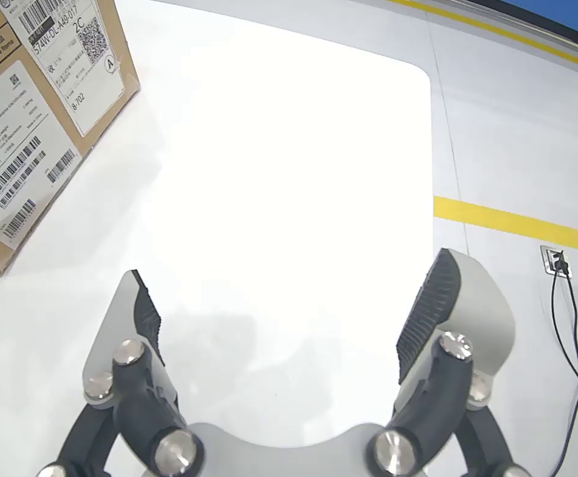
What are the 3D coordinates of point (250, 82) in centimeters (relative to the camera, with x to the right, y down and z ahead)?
(-4.6, -18.2, 34.5)

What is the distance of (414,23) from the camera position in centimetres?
171.2

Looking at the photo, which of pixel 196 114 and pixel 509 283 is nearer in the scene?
pixel 196 114

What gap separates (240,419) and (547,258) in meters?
1.18

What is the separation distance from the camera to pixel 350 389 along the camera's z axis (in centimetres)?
21.1

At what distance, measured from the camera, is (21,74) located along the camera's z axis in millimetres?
195

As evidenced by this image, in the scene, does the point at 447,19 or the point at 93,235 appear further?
the point at 447,19

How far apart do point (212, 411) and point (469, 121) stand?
5.336 ft

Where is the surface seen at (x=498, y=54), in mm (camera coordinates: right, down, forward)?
(1294, -1137, 1685)

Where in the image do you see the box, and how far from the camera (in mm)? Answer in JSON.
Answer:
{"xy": [10, 101], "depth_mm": 195}

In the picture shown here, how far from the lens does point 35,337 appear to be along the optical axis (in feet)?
0.69

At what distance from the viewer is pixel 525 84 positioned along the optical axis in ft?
5.17

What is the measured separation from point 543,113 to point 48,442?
7.069 feet

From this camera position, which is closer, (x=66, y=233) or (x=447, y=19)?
(x=66, y=233)

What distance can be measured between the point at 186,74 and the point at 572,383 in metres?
1.16

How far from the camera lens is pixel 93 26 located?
0.24 meters

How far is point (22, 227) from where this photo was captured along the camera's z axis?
0.24 meters

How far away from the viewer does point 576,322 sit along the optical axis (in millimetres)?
852
